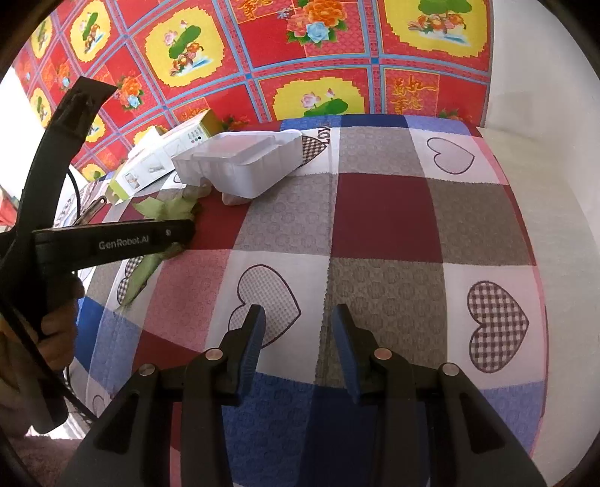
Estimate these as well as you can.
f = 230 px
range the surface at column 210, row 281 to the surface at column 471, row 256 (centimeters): 18
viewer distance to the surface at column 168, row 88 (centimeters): 22
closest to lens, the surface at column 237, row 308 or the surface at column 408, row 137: surface at column 237, row 308
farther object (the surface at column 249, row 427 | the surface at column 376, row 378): surface at column 249, row 427
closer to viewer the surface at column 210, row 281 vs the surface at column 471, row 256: surface at column 471, row 256
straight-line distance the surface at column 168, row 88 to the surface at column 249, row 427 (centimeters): 39
